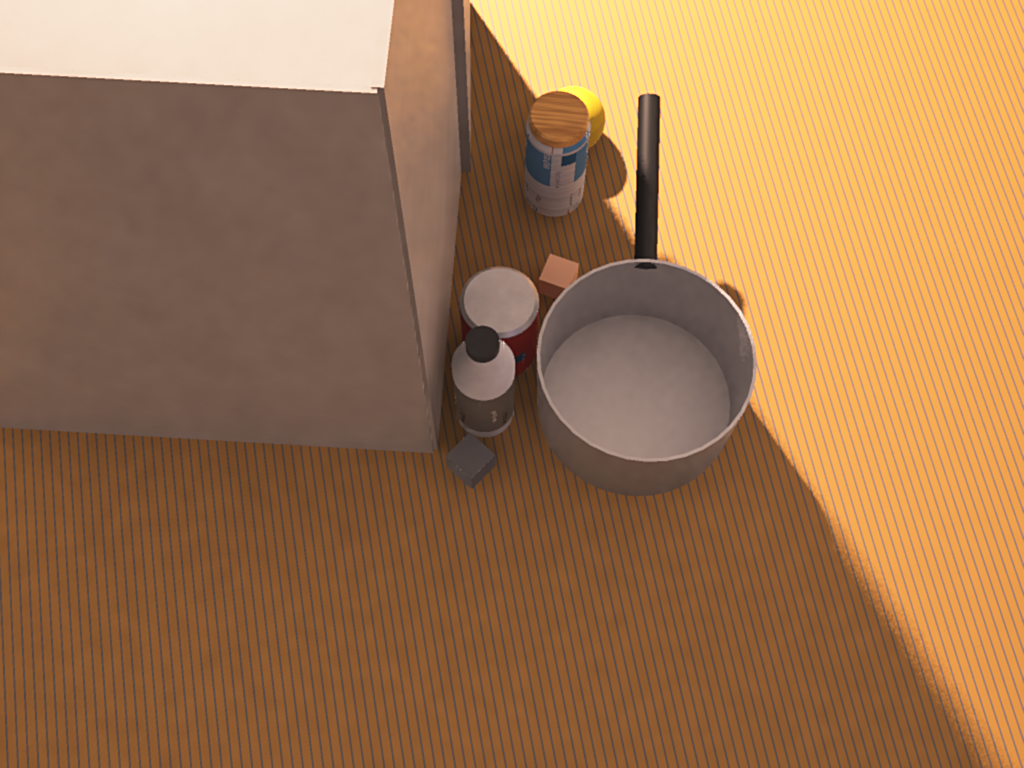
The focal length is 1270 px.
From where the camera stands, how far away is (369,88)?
683mm

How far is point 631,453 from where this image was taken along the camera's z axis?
1.237 metres

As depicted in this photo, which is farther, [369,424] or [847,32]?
[847,32]

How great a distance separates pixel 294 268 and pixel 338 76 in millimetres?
223

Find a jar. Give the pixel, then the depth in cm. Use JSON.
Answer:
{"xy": [556, 153], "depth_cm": 121.9}

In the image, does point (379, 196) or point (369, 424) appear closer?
point (379, 196)

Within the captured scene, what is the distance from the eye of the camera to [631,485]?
1.192 m

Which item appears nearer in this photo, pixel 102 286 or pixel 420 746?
pixel 102 286

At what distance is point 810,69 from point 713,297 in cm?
36.9

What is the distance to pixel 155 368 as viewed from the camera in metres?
1.076

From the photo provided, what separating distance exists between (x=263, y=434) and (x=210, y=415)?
6.1cm

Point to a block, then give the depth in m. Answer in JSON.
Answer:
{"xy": [470, 460], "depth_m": 1.202}

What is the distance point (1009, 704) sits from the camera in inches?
45.46

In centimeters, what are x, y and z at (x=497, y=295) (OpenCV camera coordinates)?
(-1.3, -8.2, 118.2)

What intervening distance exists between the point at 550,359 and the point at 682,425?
0.480ft

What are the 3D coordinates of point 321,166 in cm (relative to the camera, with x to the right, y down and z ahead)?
(-11.3, -12.9, 75.5)

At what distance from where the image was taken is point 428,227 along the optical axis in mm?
1000

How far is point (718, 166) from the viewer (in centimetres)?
136.3

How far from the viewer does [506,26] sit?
1.428 m
